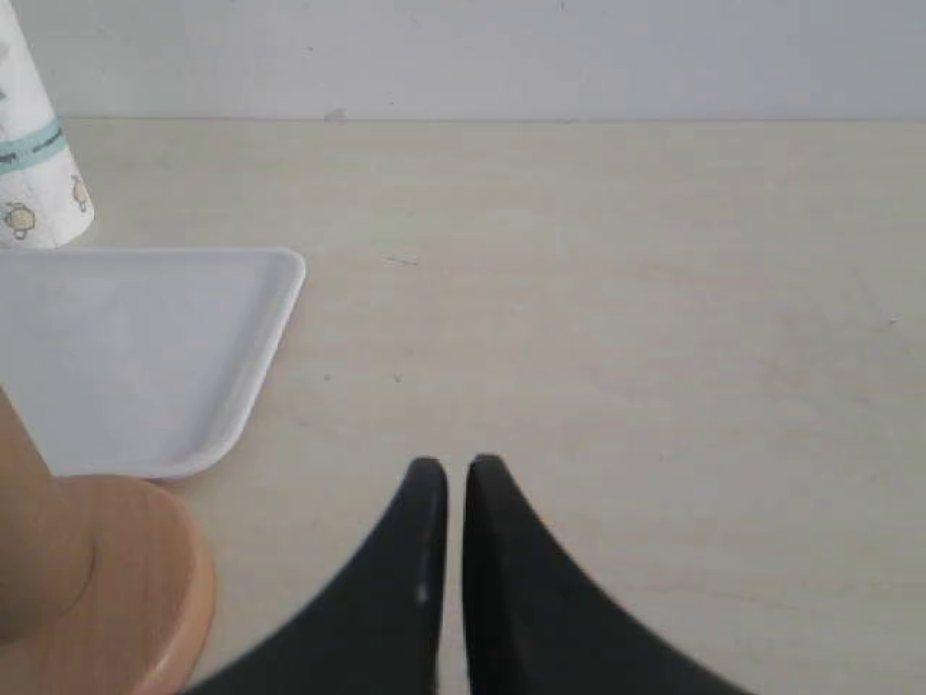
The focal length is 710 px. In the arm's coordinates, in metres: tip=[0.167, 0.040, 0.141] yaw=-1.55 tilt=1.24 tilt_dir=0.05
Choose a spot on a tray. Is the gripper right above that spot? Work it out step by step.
Tray: pixel (145, 349)
Going straight down, the gripper lands: below the picture
Error right in the picture ≈ -0.192 m
Error up in the picture ≈ 0.238 m
Picture right, in the arm's axes = (cos(yaw), sin(yaw)) = (cos(-1.55), sin(-1.55)) = (0.021, -1.000)
Picture up, in the arm's axes = (-sin(yaw), cos(yaw)) = (1.000, 0.021)
Move = error right × picture right + error up × picture up = -0.192 × (0.021, -1.000) + 0.238 × (1.000, 0.021) = (0.234, 0.197) m
Goal = tip + move = (0.167, 0.040) + (0.234, 0.197) = (0.401, 0.237) m
Length of the move = √(0.234² + 0.197²) = 0.306 m
Lined up (within 0.02 m)? 0.306 ≥ 0.02, so no
